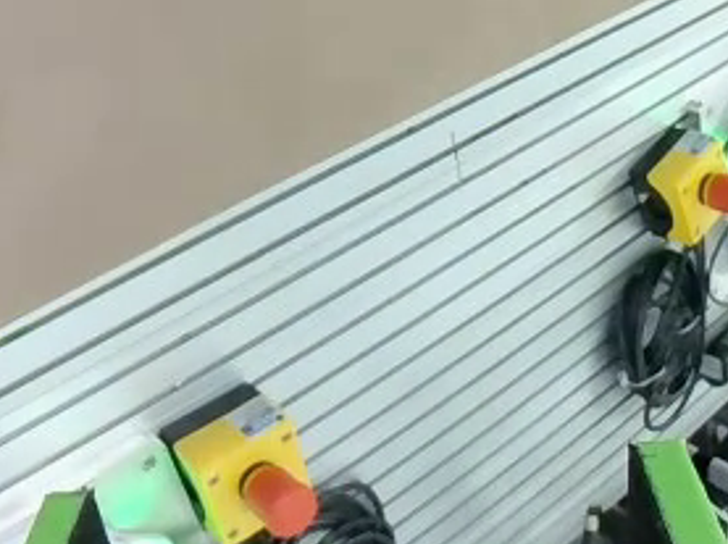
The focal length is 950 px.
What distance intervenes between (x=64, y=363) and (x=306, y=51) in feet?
0.857

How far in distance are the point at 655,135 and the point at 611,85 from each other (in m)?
0.093

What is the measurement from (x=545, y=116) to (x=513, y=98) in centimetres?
4.2

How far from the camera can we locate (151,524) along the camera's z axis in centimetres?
63.4

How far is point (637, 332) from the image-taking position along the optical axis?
34.89 inches

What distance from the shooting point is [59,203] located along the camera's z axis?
387 mm

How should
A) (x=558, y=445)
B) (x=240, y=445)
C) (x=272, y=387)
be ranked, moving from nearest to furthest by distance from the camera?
(x=240, y=445) → (x=272, y=387) → (x=558, y=445)

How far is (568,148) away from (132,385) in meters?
0.411

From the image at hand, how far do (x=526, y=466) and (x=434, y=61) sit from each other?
533 mm

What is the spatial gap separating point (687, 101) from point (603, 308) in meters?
0.216

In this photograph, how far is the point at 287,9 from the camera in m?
0.422

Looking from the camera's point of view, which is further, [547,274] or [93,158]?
[547,274]

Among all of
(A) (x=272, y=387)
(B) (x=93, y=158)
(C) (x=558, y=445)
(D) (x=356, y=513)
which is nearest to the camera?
(B) (x=93, y=158)

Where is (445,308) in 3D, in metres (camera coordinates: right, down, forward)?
(0.065, 0.030, 0.761)

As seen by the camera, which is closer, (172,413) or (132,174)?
(132,174)

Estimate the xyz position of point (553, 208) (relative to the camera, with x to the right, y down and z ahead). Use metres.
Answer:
(0.162, -0.053, 0.800)

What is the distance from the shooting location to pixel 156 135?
0.404m

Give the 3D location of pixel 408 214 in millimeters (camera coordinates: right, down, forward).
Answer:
(33, -42, 700)

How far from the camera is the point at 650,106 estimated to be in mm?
837

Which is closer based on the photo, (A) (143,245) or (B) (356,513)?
(A) (143,245)

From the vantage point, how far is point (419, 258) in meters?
0.723

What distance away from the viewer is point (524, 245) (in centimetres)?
79.1

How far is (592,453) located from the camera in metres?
0.974
